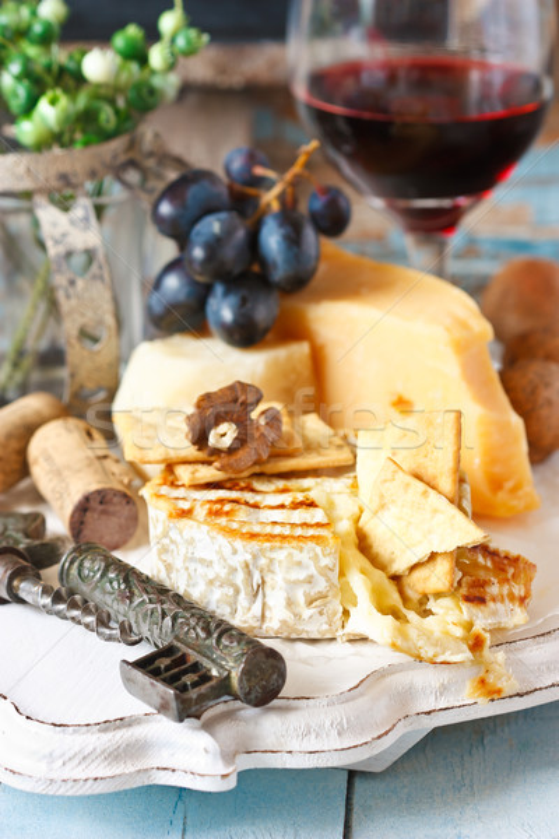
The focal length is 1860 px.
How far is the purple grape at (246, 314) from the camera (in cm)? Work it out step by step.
Endpoints: (246, 273), (246, 348)
True size ≈ 2.9 cm
Size in the image = 348 − 273 = 75 px
Depth = focal length × true size / size in the image = 1860 × 2.9 / 75 = 71.9 cm
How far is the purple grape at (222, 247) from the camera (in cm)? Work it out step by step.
Endpoints: (218, 211), (217, 281)
True size ≈ 2.7 cm
Size in the image = √((218 − 217)² + (281 − 211)²) = 70 px
Depth = focal length × true size / size in the image = 1860 × 2.7 / 70 = 71.7 cm
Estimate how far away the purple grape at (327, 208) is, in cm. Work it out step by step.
Endpoints: (329, 185), (329, 237)
True size ≈ 2.1 cm
Size in the image = 237 − 185 = 52 px
Depth = focal length × true size / size in the image = 1860 × 2.1 / 52 = 75.1 cm
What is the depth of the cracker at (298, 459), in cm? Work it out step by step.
Endpoints: (173, 468), (352, 448)
True size ≈ 6.5 cm
Size in the image = √((352 − 173)² + (468 − 448)²) = 180 px
Depth = focal length × true size / size in the image = 1860 × 6.5 / 180 = 67.2 cm
